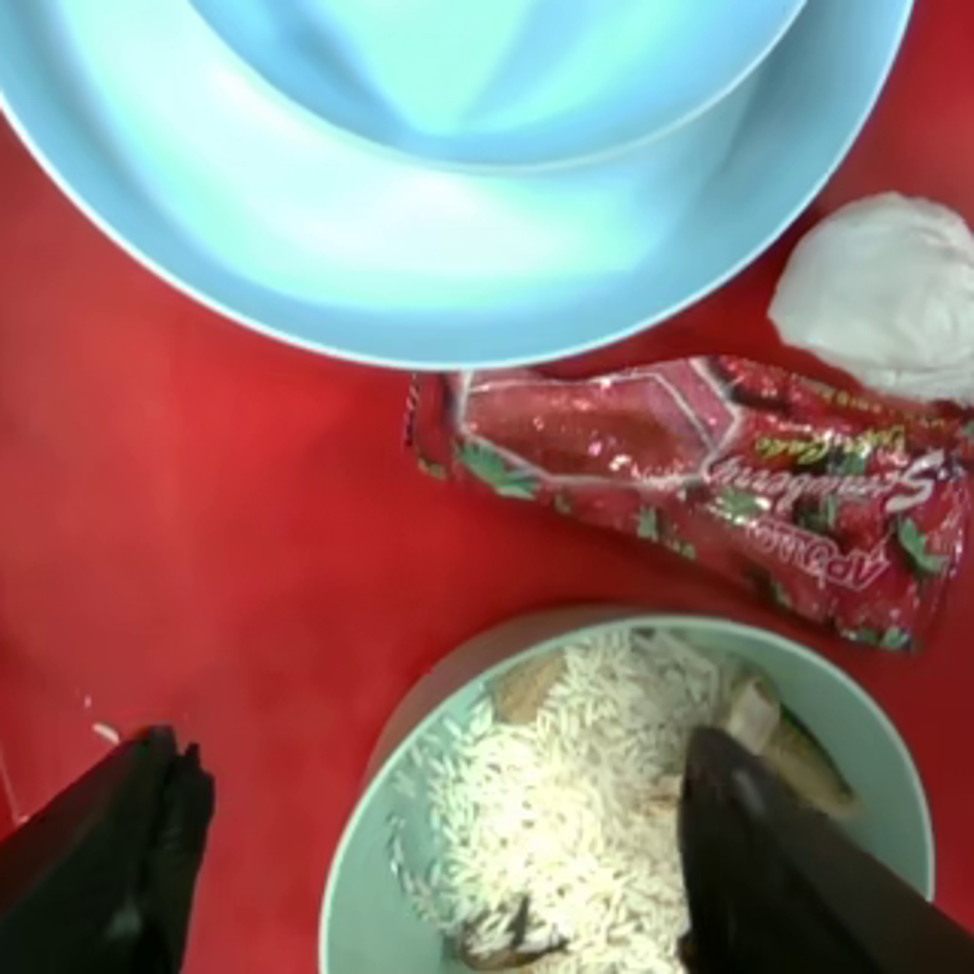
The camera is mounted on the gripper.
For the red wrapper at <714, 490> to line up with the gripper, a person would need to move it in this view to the left.
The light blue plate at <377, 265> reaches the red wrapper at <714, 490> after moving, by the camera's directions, 2.9 inches right, 1.8 inches down and 0.8 inches forward.
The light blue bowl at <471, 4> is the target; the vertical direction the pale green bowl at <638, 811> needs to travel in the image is up.
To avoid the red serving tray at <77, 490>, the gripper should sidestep right.
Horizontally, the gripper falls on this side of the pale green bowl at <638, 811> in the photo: left
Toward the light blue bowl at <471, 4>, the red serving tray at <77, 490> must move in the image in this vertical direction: up.
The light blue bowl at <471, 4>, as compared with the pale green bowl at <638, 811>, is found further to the left in the image.
